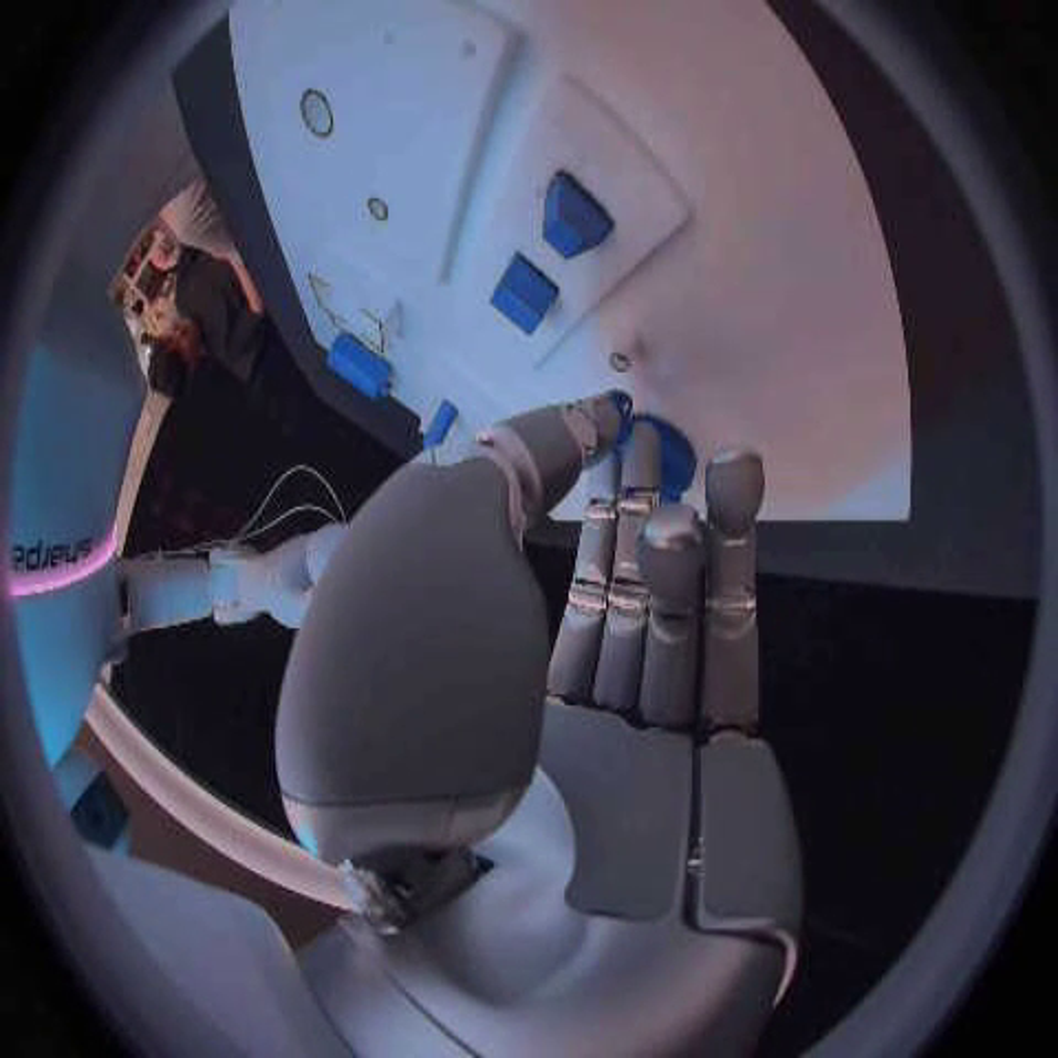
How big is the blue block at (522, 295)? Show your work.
Actual size ≈ 2.2 cm
Opposite edges: (505, 316), (542, 272)
Size in the image = √((542 − 505)² + (316 − 272)²) = 57 px
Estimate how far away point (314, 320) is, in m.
0.246
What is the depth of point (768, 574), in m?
0.238
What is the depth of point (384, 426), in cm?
51.0
